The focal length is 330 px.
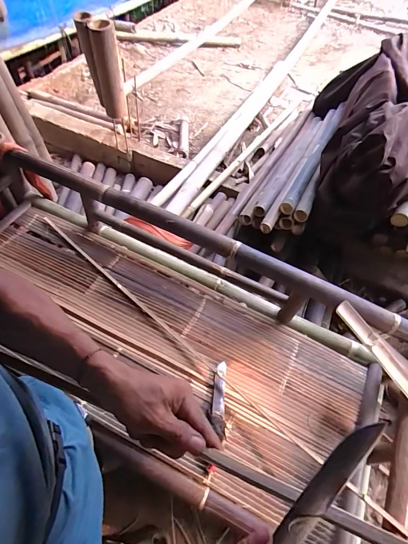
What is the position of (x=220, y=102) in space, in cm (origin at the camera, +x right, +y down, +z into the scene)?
(11.0, -114.6, 220.7)

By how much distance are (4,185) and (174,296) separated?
2.615 feet

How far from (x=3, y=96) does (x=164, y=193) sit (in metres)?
0.826

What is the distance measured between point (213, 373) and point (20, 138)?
4.359 feet

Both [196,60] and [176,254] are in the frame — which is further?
[196,60]

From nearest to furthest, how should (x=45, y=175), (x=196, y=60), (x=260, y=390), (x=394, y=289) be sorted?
(x=260, y=390)
(x=45, y=175)
(x=394, y=289)
(x=196, y=60)

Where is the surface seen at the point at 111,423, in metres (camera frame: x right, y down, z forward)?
(-0.264, 0.436, 0.933)

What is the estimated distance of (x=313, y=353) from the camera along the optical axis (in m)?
1.146

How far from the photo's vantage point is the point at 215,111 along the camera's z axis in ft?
7.080

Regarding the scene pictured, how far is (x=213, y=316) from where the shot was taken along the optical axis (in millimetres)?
1171

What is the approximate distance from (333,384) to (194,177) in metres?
1.233

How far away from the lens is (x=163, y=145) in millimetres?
1909

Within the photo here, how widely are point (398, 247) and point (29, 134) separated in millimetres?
1742

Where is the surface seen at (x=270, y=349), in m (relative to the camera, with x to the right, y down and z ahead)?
(0.230, 0.269, 1.126)

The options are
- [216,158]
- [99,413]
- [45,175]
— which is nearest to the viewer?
[99,413]

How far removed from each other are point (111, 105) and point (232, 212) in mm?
744

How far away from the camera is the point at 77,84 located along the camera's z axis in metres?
2.221

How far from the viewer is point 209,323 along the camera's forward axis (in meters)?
1.155

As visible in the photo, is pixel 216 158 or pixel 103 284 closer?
pixel 103 284

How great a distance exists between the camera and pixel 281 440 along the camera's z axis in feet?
3.210

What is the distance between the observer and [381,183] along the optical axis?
1158mm

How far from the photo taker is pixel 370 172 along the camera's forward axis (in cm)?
118.2
